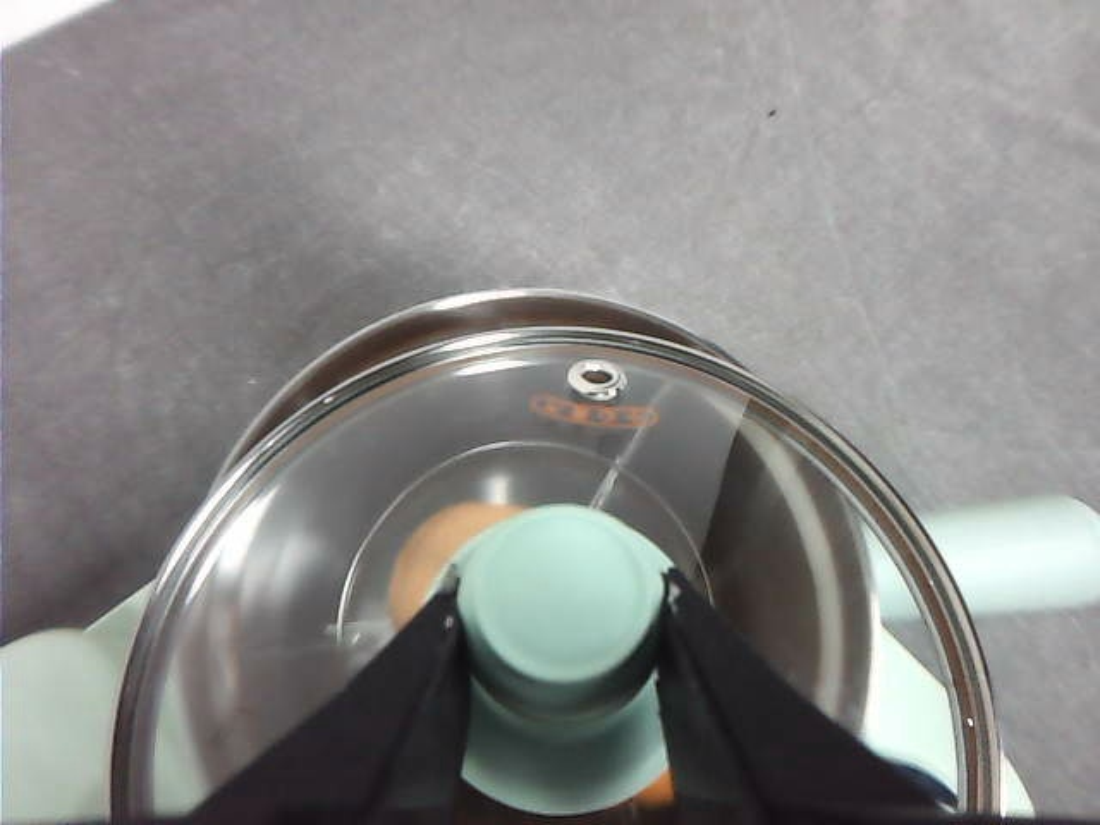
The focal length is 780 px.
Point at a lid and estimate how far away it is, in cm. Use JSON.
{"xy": [444, 456], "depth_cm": 17.8}
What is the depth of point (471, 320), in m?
0.20
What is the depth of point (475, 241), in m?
0.38
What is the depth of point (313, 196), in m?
0.39
